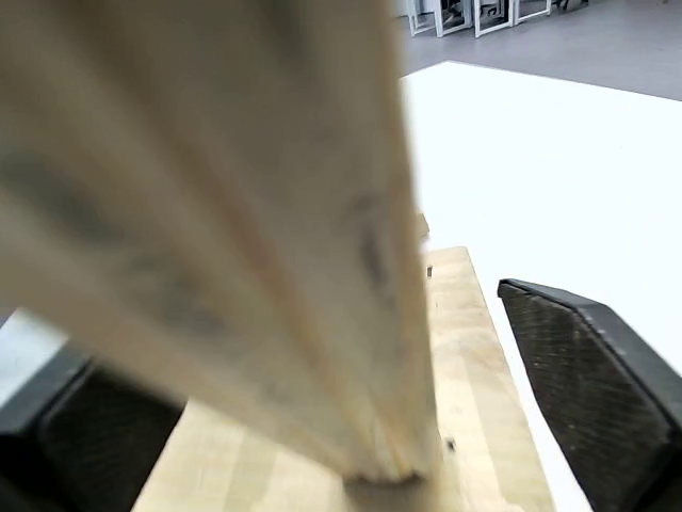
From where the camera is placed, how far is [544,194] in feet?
0.837

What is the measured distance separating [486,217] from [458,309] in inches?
4.94

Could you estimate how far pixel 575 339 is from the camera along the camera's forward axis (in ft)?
0.208

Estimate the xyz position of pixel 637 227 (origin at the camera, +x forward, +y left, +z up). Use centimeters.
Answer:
(20.3, -17.9, 2.8)

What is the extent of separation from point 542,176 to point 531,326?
0.804 feet

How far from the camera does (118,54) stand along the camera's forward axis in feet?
0.165

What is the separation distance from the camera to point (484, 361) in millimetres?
134

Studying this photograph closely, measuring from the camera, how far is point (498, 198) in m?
0.266

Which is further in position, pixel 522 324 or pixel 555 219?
pixel 555 219

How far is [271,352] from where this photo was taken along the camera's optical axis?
52mm

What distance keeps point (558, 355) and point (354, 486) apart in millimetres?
83

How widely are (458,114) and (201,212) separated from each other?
0.466 meters

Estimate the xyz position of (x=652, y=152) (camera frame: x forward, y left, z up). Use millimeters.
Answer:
(261, -245, 98)

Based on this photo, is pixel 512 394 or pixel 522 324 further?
pixel 512 394

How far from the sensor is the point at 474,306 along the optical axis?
156 millimetres

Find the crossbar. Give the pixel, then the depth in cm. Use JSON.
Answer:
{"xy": [234, 212], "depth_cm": 5.5}

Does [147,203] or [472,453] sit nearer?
[147,203]

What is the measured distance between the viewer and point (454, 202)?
280mm
